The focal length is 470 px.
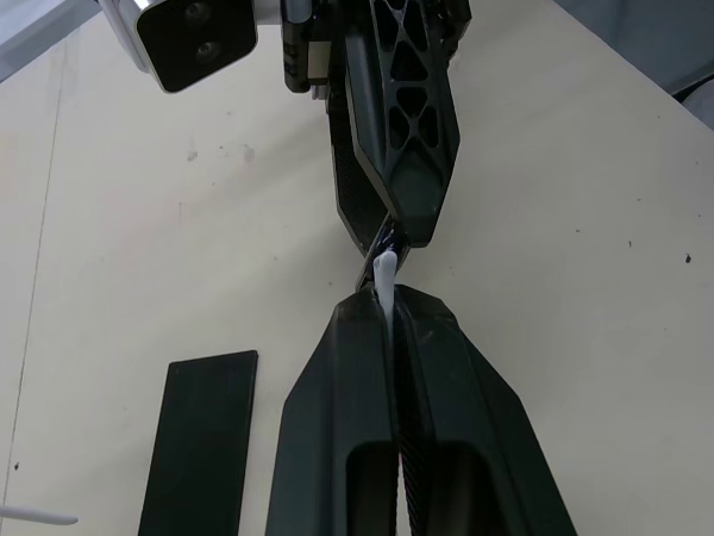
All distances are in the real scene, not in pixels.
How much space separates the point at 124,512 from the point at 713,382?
0.26m

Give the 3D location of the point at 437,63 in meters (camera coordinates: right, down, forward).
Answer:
(0.021, -0.053, 0.122)

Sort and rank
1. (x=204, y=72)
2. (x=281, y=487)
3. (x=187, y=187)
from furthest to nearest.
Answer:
(x=187, y=187) > (x=204, y=72) > (x=281, y=487)

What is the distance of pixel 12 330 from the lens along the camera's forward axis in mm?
351

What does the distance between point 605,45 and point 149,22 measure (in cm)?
22.4

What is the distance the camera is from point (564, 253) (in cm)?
19.6

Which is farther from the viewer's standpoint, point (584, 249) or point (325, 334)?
point (584, 249)

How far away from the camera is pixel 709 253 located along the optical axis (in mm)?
173

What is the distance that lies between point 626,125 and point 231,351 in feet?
0.72

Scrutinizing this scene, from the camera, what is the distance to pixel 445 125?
0.12 m

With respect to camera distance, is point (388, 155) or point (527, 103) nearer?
point (388, 155)

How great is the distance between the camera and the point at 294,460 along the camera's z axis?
0.197ft

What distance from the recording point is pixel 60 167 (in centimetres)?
45.7

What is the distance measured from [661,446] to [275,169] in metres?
0.25

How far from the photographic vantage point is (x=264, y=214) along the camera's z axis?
0.29 m

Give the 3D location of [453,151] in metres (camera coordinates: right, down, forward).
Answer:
(0.025, -0.030, 0.120)

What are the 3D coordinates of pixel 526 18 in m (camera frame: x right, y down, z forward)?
(0.101, -0.148, 0.277)

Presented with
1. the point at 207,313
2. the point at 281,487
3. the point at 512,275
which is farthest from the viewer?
the point at 207,313

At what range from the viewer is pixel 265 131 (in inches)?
13.04

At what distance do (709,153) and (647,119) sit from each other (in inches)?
1.20

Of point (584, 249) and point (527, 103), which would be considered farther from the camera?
point (527, 103)

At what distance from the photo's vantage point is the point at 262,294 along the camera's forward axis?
258 millimetres
